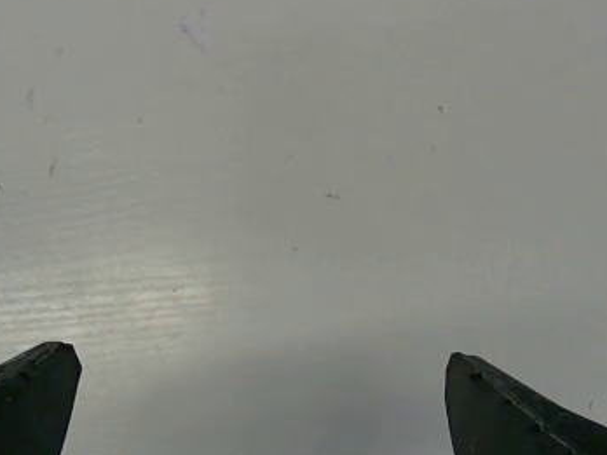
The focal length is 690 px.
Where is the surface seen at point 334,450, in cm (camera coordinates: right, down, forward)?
(1.5, 11.3, 33.9)

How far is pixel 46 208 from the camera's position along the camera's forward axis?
0.341 meters

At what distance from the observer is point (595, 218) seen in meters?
0.380

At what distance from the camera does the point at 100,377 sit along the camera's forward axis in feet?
1.082

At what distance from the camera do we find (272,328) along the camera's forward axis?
346 mm

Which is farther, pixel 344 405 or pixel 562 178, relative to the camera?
pixel 562 178

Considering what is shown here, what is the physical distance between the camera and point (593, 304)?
0.372 metres

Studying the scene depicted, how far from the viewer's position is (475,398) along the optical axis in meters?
0.126

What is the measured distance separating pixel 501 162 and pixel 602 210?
0.063 meters

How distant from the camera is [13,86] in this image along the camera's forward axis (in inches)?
13.75

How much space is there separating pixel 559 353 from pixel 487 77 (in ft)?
0.507

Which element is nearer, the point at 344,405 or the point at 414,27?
the point at 344,405

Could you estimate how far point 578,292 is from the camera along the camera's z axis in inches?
14.63

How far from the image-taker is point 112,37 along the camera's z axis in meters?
0.361

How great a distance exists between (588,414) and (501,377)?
0.273m

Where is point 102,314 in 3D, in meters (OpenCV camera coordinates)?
(-0.100, 0.043, 0.335)

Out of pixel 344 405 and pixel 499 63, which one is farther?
pixel 499 63

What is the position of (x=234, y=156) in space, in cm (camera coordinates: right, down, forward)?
(-3.6, -3.6, 35.9)

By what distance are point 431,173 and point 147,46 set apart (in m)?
0.163

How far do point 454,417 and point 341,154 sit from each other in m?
0.239

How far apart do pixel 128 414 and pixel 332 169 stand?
0.532ft
